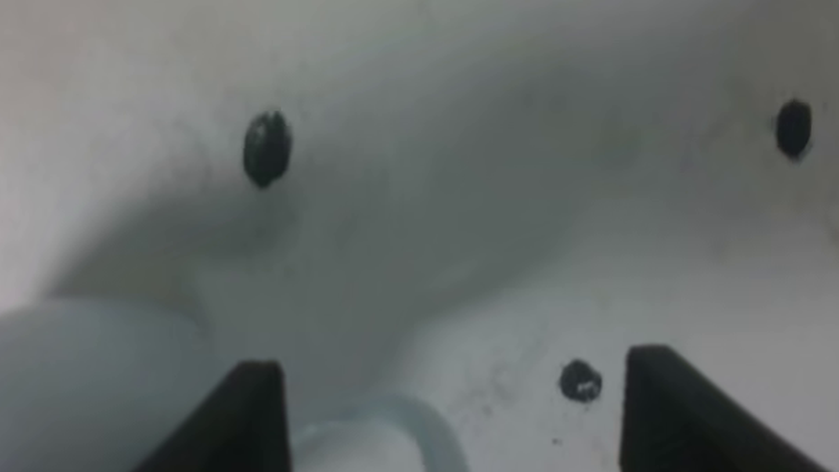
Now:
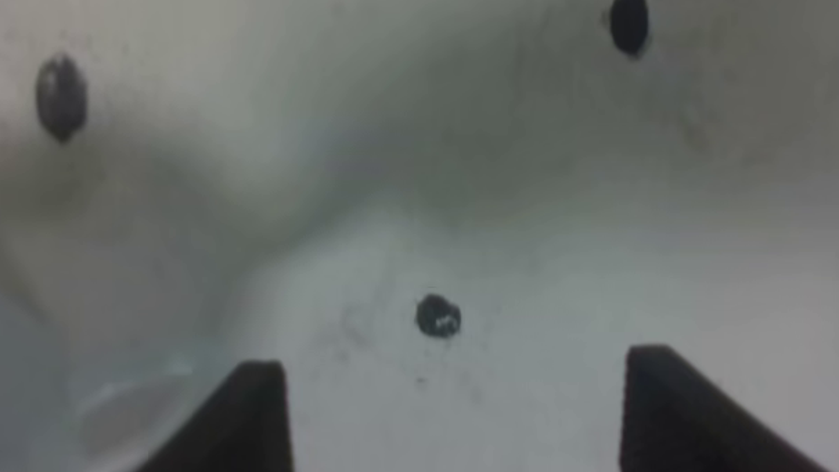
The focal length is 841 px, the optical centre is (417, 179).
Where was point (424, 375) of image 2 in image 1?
[559, 437]
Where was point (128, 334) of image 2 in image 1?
[292, 372]
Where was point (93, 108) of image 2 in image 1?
[294, 160]
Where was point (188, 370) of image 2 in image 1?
[342, 411]
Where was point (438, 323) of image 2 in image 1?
[579, 387]
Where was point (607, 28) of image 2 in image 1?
[773, 131]
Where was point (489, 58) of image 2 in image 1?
[661, 147]
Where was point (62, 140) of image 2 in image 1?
[262, 186]
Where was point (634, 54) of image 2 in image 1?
[795, 156]
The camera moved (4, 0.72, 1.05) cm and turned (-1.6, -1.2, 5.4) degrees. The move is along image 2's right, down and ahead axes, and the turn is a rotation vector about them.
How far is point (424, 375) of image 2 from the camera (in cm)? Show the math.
Same point in image 1: (559, 437)
Lens distortion: small
With the camera's turn undone = (559, 437) rotated by (1.6, 1.2, -5.4) degrees = (598, 397)
Shift in x = 598 − 424 = 174 px
Pixels from centre = 598 − 417 = 181 px
Depth = (focal length × move right − pixels from centre × move ahead) / shift = (841 × 4 − 181 × 1.05) / 174 = (3364 − 190.05) / 174 = 3173.95 / 174 = 18.2 cm
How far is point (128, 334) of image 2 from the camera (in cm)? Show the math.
Same point in image 1: (292, 372)
Lens distortion: small
With the camera's turn undone = (292, 372) rotated by (1.6, 1.2, -5.4) degrees = (328, 357)
Shift in x = 328 − 128 = 200 px
Pixels from centre = 328 − 417 = -89 px
Depth = (focal length × move right − pixels from centre × move ahead) / shift = (841 × 4 − (-89) × 1.05) / 200 = (3364 − (-93.45)) / 200 = 3457.45 / 200 = 17.3 cm
